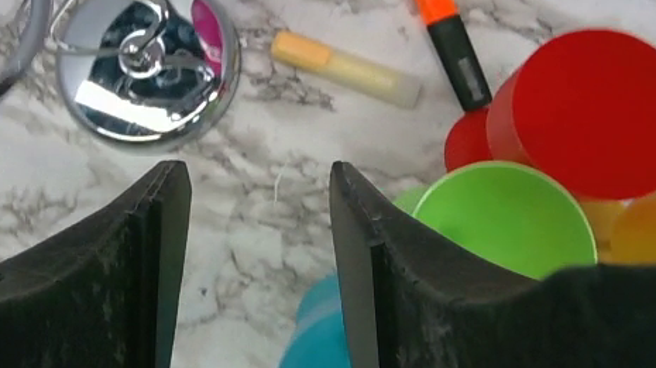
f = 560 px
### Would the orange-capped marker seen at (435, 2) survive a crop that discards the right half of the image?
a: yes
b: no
b

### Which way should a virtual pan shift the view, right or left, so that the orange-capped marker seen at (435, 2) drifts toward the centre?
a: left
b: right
b

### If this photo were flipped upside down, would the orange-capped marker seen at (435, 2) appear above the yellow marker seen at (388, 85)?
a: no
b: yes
a

